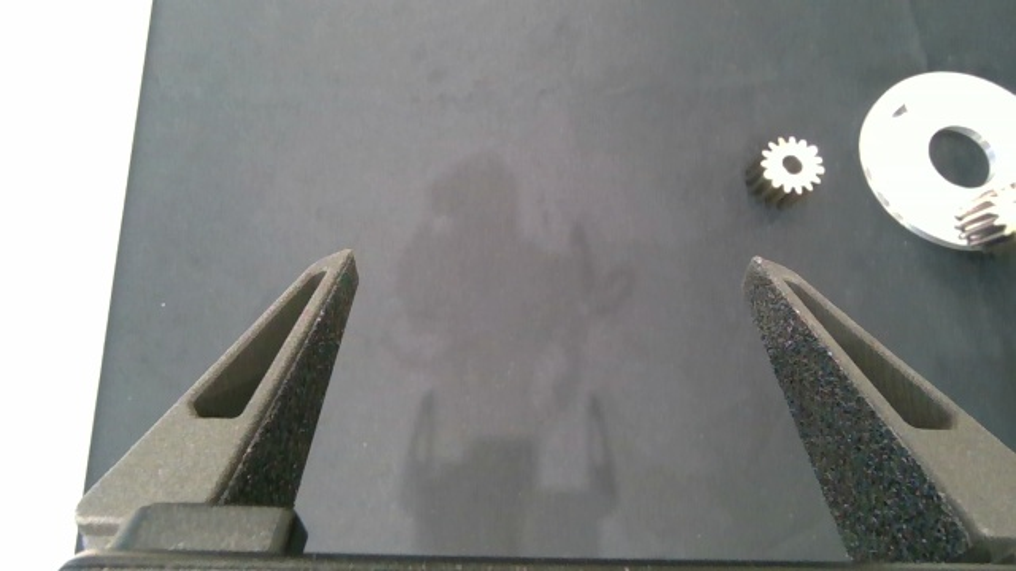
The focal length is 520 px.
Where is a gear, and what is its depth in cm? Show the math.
Position in the image: (785, 173)
Edges: (762, 154), (810, 190)
Size in the image = sqrt((810 - 762)^2 + (190 - 154)^2) = 60 px
Physical size: about 3.9 cm
Distance from the camera = focal length * physical size / size in the image = 520 * 3.9 / 60 = 33.8 cm
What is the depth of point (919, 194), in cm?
36.3
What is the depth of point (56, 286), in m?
0.337
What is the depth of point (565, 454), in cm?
31.9
